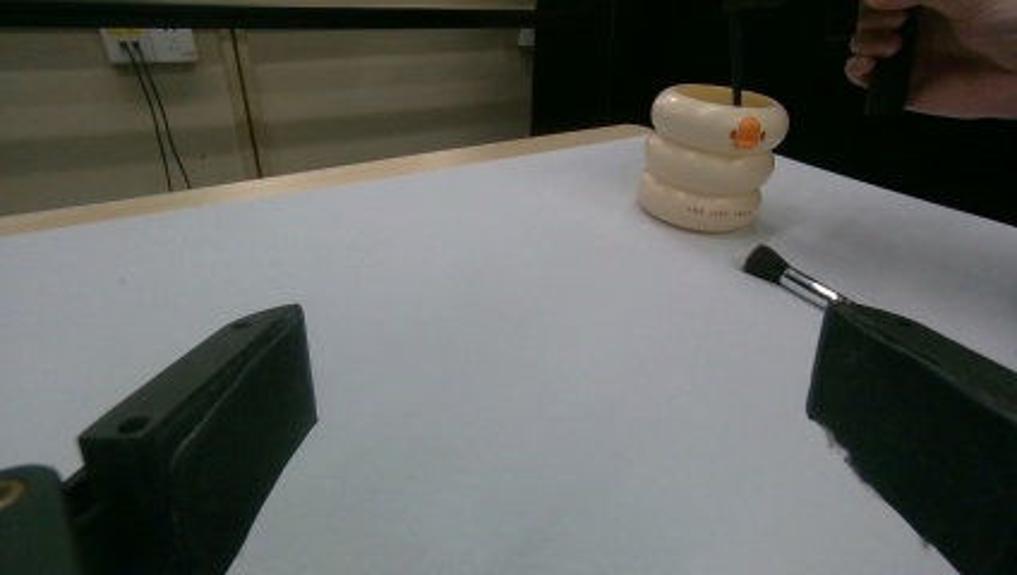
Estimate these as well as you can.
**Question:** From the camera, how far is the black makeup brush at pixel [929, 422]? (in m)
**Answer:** The black makeup brush at pixel [929, 422] sits about 0.086 m away.

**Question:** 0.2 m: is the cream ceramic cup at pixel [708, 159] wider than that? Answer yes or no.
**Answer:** No

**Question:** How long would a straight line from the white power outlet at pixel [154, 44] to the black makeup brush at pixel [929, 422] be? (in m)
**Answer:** That's roughly 1.497 m.

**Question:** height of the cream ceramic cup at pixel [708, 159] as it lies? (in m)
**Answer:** I'd say 0.098 m.

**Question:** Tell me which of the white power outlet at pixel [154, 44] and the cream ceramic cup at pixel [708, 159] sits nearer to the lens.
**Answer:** The cream ceramic cup.

